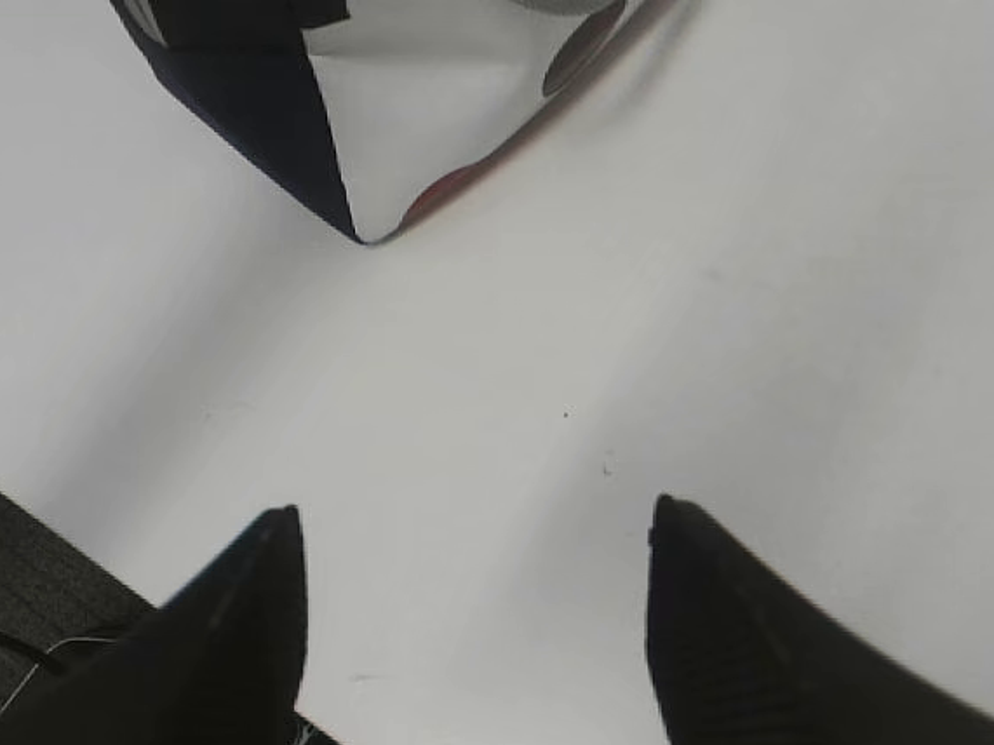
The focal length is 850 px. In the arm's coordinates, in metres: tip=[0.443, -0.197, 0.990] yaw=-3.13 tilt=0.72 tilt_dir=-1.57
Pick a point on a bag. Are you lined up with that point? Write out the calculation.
Bag: at (364, 103)
Going straight down, the gripper lands at: (462, 613)
Offset right in the picture ≈ -0.035 m
Offset up in the picture ≈ 0.181 m
Picture right, in the arm's axes = (cos(yaw), sin(yaw)) = (cos(-3.13), sin(-3.13)) = (-1.000, -0.012)
Picture up, in the arm's axes = (-sin(yaw), cos(yaw)) = (0.012, -1.000)
Move = offset right × picture right + offset up × picture up = -0.035 × (-1.000, -0.012) + 0.181 × (0.012, -1.000) = (0.037, -0.181) m
Goal = tip + move = (0.443, -0.197) + (0.037, -0.181) = (0.480, -0.378) m
Length of the move = √(0.037² + (-0.181)²) = 0.185 m
Lined up (within 0.02 m)? 0.185 ≥ 0.02, so no
